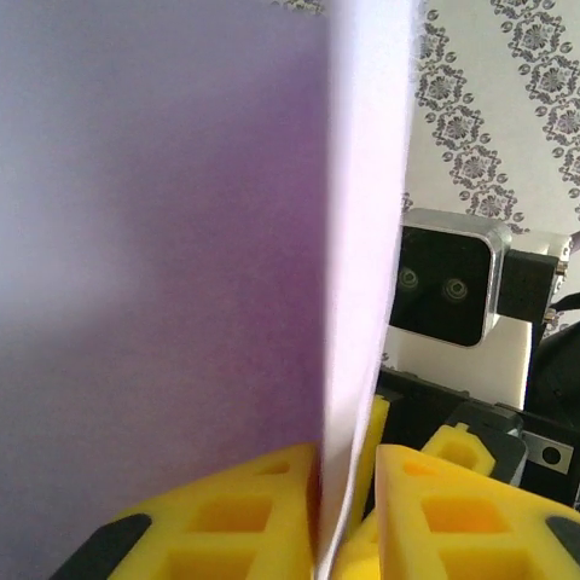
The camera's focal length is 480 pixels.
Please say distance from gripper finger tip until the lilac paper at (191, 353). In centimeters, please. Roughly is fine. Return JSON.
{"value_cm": 6}
